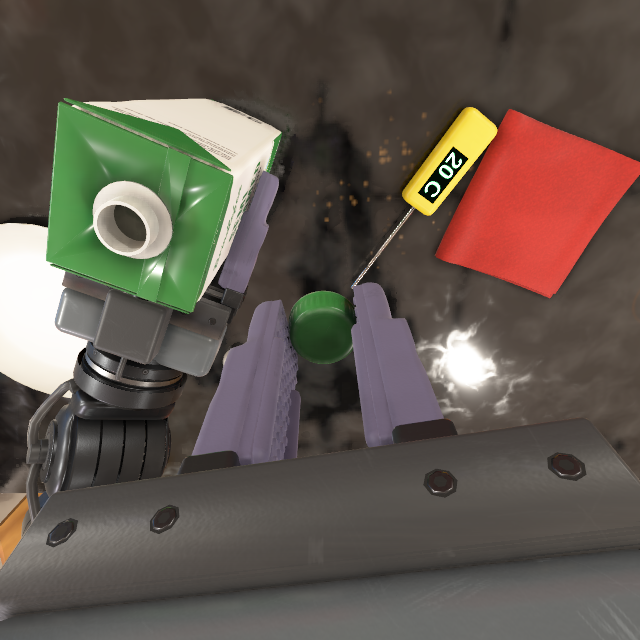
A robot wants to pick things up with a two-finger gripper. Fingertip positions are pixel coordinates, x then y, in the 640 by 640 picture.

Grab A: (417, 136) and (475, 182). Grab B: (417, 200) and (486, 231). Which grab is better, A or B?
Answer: A

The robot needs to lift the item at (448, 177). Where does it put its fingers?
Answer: [[382, 184], [476, 185]]

